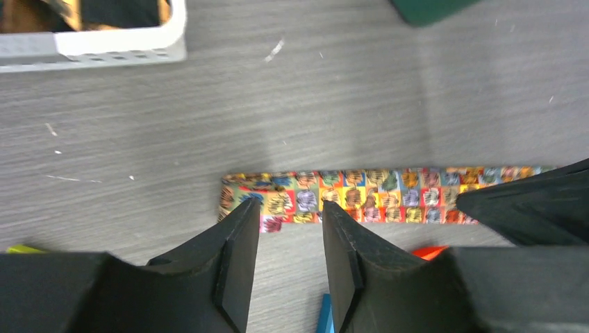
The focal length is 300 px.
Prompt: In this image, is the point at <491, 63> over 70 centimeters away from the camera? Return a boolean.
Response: false

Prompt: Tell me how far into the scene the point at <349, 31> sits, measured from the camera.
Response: about 27.4 centimeters

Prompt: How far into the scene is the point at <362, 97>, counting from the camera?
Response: about 28.1 centimeters

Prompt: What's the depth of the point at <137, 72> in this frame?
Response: about 23.8 centimeters

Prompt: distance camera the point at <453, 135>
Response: about 30.5 centimeters

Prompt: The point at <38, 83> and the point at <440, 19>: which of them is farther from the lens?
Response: the point at <440, 19>

